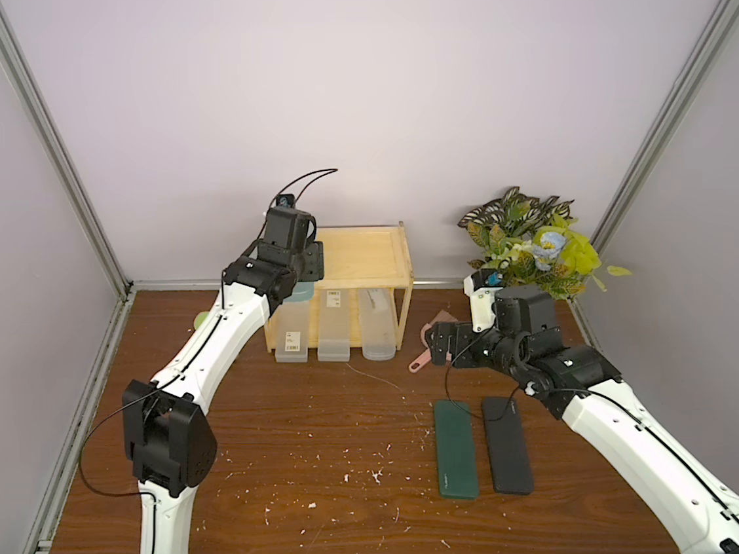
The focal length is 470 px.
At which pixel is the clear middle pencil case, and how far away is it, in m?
(333, 306), 1.134 m
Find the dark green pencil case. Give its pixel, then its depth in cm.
(455, 444), 94.7 cm
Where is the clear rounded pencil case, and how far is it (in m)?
(377, 307), 1.146 m
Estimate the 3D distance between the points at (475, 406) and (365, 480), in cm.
29.0
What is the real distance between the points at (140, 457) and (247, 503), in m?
0.365
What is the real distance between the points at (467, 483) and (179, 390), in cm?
58.7
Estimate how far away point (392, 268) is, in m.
0.977
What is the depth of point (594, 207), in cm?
108.2
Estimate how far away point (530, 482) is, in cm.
88.3
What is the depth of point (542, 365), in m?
0.542
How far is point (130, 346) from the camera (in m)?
1.134
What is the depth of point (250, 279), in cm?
64.0
